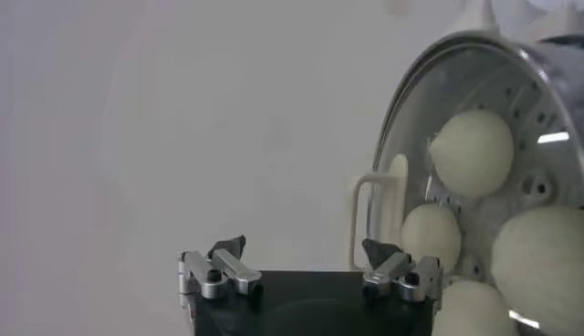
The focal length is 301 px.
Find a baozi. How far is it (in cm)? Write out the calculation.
Location: (470, 151)
Opposite edges: (459, 113), (489, 193)
Size in pixels = sqrt((489 - 459)**2 + (193 - 113)**2) = 85 px
True size ~ 7.7 cm
Distance = focal length * true size / size in pixels = 301 * 7.7 / 85 = 27.3 cm
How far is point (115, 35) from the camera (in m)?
0.536
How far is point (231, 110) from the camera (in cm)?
55.1
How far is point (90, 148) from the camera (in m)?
0.550
